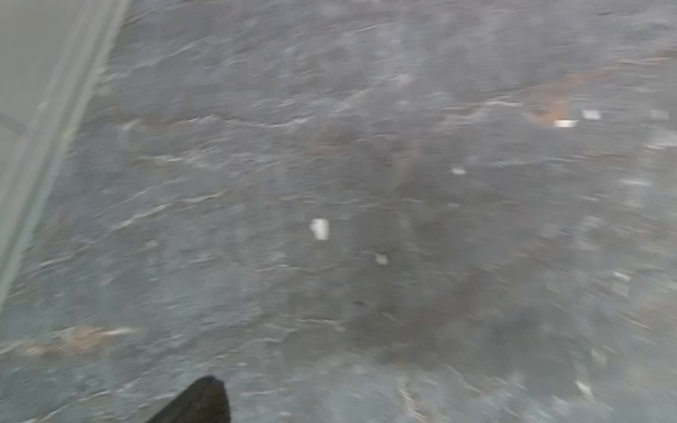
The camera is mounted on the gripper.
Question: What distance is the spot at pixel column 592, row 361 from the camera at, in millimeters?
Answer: 180mm

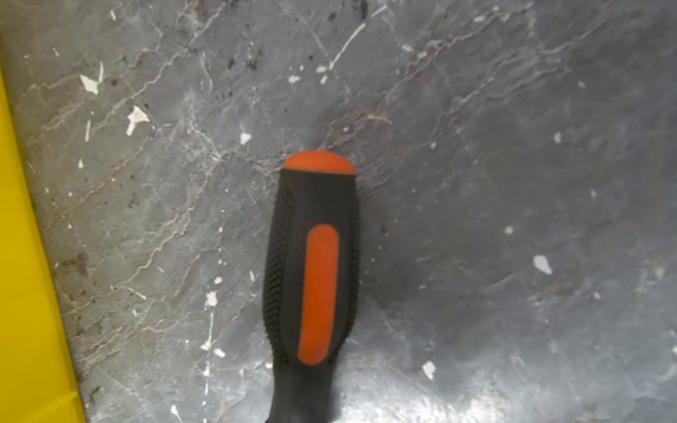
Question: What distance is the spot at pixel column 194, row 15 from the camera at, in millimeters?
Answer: 141mm

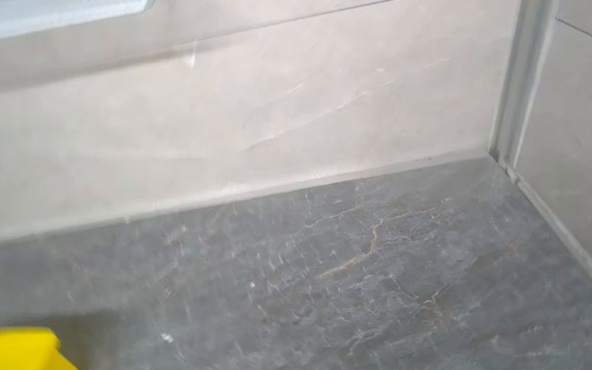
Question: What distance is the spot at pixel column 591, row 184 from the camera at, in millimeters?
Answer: 408mm

